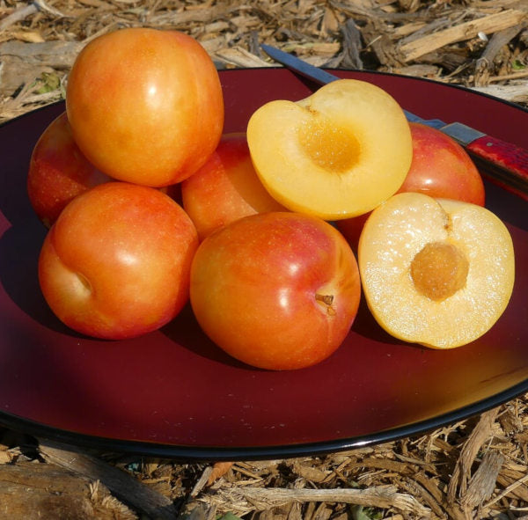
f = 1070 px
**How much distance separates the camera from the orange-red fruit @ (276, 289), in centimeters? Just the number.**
30.9

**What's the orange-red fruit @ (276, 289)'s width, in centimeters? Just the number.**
4.9

